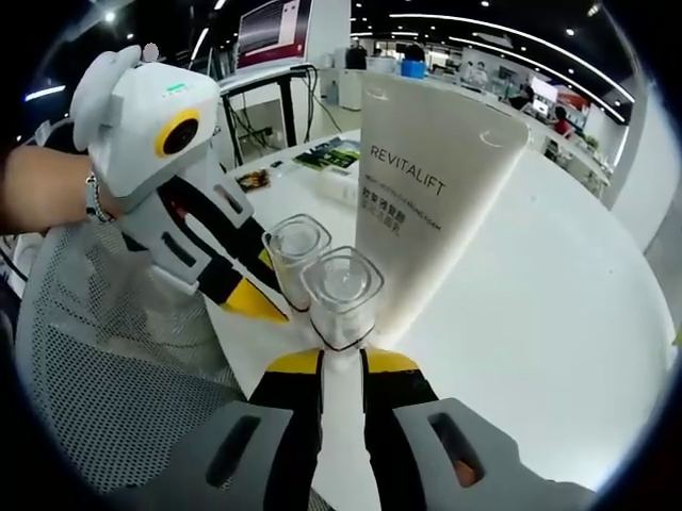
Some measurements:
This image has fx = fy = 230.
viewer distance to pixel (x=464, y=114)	4.2 cm.
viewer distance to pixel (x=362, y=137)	7.5 cm.
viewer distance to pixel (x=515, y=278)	22.3 cm.
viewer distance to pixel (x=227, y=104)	102.6 cm.
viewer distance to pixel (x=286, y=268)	10.1 cm.
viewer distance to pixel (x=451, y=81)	283.8 cm.
